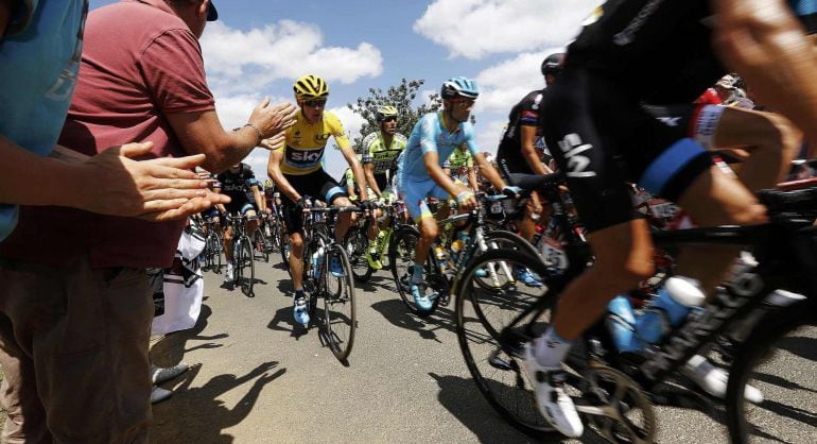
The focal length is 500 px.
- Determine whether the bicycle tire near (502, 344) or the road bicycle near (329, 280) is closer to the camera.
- Between the bicycle tire near (502, 344) and the road bicycle near (329, 280), the one that comes first in depth is the bicycle tire.
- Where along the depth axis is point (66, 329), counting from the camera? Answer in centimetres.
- Point (66, 329) sits 104.1 cm from the camera.
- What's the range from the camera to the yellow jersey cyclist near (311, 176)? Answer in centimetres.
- The distance from the camera to the yellow jersey cyclist near (311, 176) is 352.3 cm.
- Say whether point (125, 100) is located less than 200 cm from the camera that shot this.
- Yes.
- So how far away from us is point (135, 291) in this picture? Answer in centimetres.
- In camera coordinates, point (135, 291) has a depth of 114.7 cm.
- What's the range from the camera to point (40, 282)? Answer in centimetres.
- The depth of point (40, 282) is 105.1 cm.
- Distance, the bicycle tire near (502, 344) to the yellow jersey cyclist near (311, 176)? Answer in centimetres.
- A straight line from the bicycle tire near (502, 344) to the yellow jersey cyclist near (311, 176) would be 215.9 cm long.
